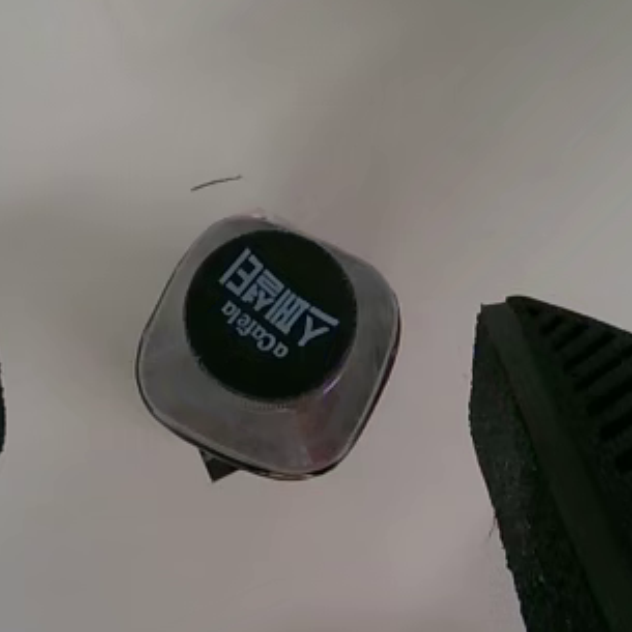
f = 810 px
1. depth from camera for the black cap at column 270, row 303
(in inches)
Roughly 7.2 inches from the viewpoint.
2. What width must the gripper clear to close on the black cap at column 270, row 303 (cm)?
I'd say 3.8 centimetres.
